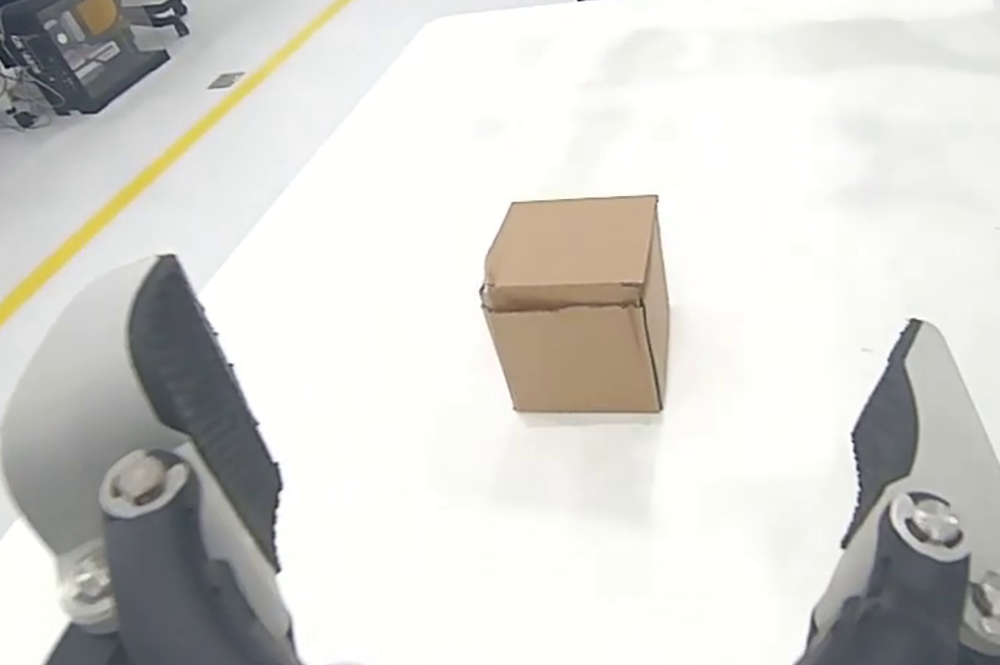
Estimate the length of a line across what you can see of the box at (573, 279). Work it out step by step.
Actual size: about 10.9 cm
Endpoints: (570, 201), (579, 411)
Size in pixels = sqrt((579 - 570)^2 + (411 - 201)^2) = 210 px
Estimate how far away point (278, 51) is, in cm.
279.2
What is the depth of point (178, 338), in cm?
9.8
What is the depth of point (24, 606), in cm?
34.5
